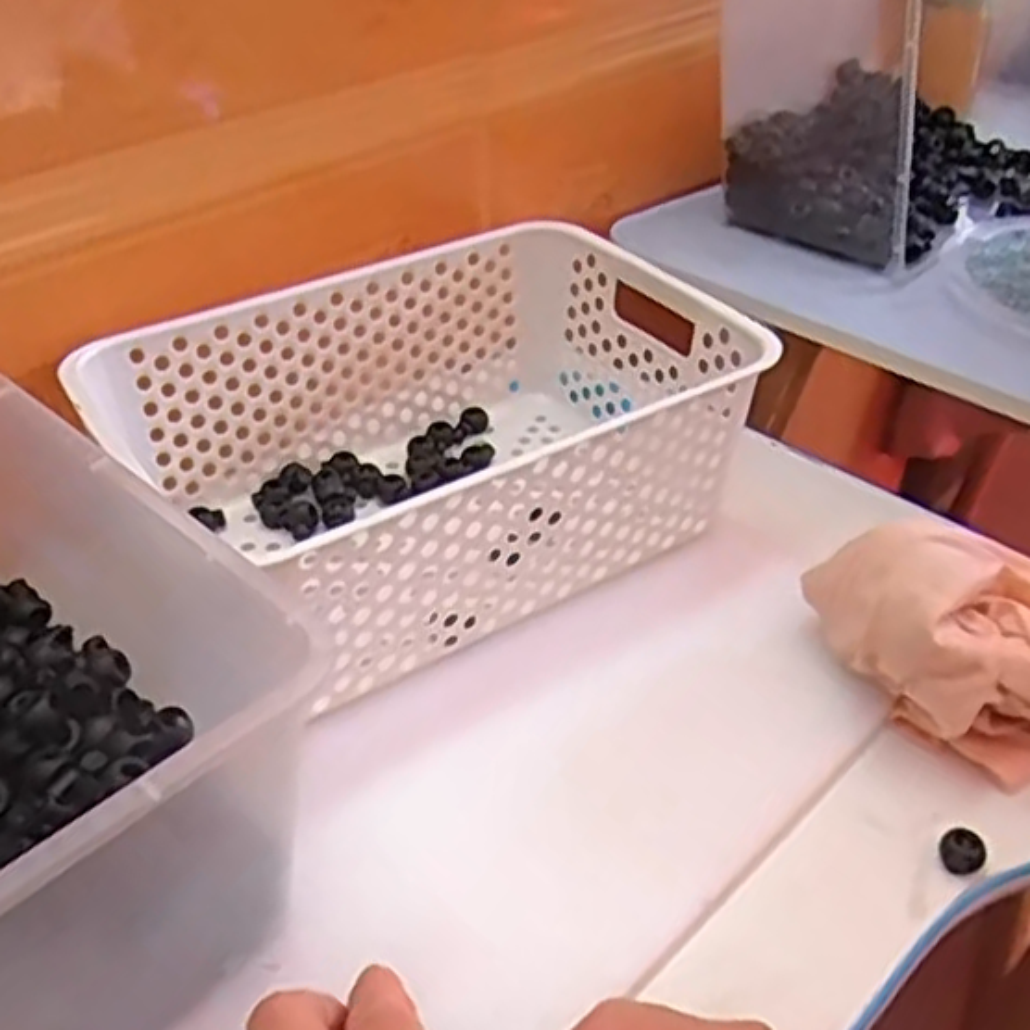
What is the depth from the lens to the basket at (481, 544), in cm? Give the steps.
Opposite edges: (61, 384), (777, 339)
Real span parallel to the image plane ≈ 37.1 cm
Apparent span = √((777 − 61)² + (384 − 339)²) = 717 px
Focal length ≈ 1110 px
Distance = focal length × real span ÷ apparent span = 1110 × 37.1 ÷ 717 = 57.4 cm
